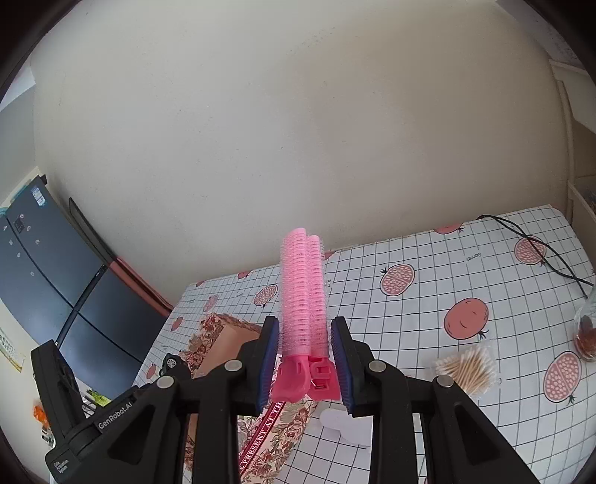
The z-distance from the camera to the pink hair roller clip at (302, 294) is 12.4cm.
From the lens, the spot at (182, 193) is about 61.4cm away.
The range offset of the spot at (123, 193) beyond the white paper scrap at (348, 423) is 45.3cm.
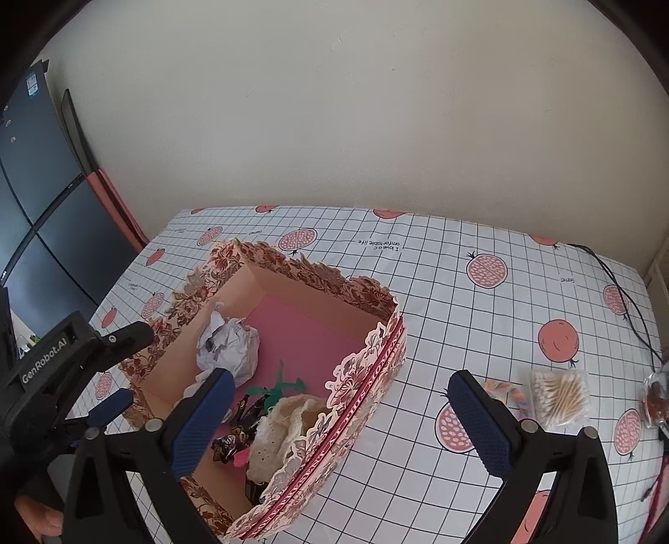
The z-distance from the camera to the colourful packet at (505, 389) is 21.9cm.
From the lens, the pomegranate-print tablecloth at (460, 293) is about 31.4cm away.
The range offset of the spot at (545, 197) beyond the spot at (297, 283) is 4.9cm.
